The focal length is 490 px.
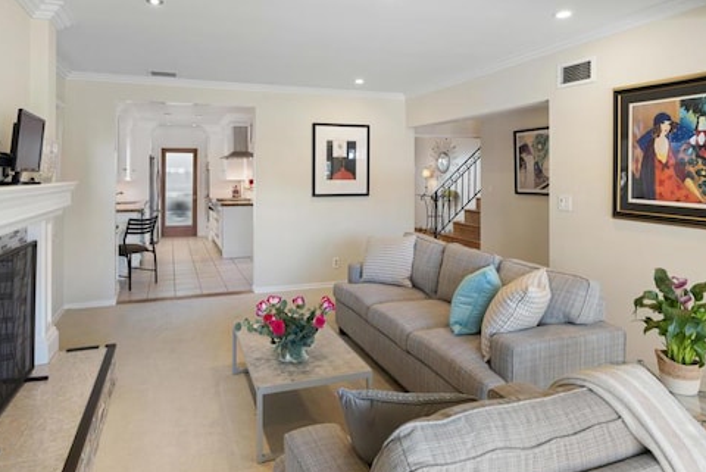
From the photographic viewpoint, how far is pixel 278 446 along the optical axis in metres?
2.58

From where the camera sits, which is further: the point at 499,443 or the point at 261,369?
the point at 261,369

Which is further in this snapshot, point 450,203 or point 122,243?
point 450,203

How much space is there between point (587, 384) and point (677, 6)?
9.74 ft

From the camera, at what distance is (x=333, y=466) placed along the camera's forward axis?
4.18 ft

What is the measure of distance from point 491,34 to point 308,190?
3023 mm

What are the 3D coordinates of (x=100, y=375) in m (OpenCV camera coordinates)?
(-1.54, 0.85, 2.84)

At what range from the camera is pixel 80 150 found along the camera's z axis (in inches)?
200

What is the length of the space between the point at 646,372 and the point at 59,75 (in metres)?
5.41

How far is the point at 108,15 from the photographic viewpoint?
330 cm

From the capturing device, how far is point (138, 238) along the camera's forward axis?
810cm

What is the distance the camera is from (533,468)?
41.7 inches

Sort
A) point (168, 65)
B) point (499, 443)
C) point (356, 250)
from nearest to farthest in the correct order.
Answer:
point (499, 443)
point (168, 65)
point (356, 250)

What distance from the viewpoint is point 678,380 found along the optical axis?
1990mm

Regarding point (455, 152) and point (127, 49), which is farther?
point (455, 152)

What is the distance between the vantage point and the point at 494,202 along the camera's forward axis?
254 inches

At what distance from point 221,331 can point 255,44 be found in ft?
8.48

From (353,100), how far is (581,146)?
318 centimetres

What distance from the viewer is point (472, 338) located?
9.63 ft

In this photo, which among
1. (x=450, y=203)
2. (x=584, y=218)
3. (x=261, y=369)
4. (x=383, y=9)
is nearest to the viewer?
(x=261, y=369)

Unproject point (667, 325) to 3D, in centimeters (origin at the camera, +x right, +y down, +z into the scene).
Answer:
(122, 35, 198)

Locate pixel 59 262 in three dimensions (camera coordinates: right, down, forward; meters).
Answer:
(-3.09, 0.28, 4.90)

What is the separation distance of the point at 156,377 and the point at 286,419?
3.86 ft
